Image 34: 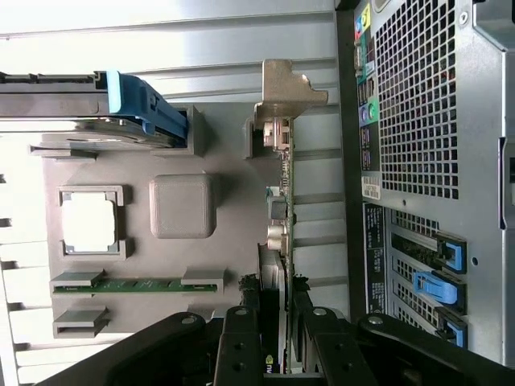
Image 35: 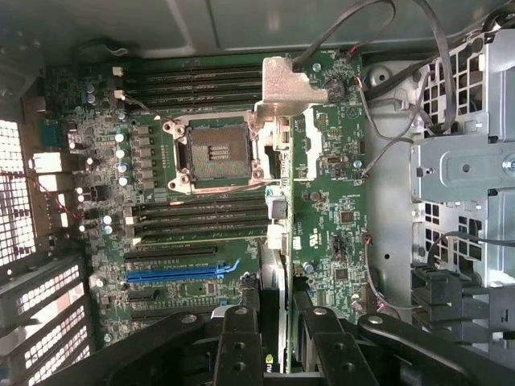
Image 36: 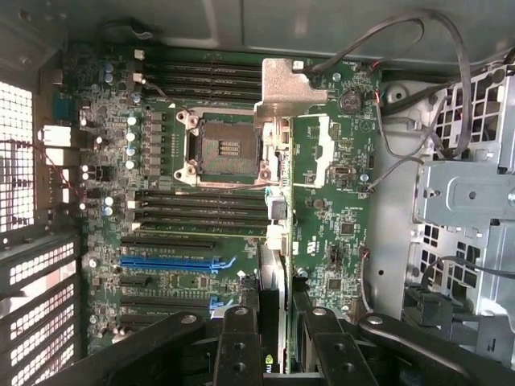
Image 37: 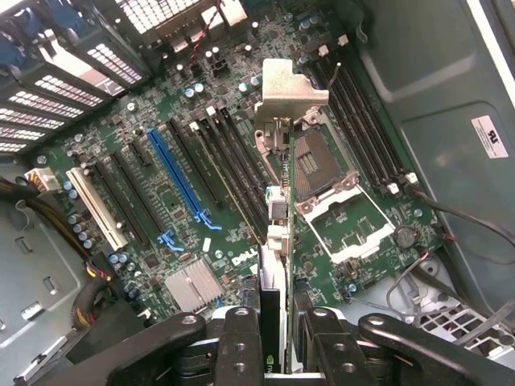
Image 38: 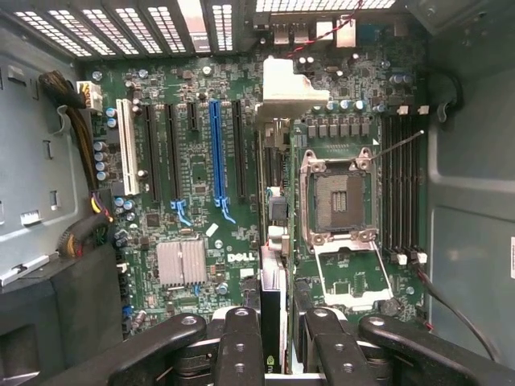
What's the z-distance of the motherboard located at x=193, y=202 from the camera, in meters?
0.305 meters

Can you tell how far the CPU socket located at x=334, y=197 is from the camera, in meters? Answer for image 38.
0.312 meters

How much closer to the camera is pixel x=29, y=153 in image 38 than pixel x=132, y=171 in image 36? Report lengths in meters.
0.090 meters

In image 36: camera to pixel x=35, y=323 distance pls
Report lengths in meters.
0.249 meters

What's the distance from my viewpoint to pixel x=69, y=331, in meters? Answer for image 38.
0.206 meters

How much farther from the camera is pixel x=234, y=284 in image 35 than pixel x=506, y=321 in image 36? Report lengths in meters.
0.074 meters

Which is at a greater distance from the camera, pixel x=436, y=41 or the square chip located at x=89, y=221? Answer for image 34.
the square chip located at x=89, y=221

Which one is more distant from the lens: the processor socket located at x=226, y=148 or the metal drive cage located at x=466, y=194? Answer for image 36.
the processor socket

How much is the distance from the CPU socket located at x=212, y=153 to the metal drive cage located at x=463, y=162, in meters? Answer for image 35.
0.209 meters

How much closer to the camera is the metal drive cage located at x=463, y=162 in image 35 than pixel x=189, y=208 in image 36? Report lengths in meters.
0.075 meters

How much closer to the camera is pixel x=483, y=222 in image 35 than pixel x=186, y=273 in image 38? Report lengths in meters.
0.061 meters

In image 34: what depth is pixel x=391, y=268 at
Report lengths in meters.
0.271 meters

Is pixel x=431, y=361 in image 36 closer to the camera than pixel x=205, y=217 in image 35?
yes

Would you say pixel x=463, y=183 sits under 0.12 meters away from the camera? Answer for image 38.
no

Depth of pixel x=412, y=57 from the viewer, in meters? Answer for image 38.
0.304 meters

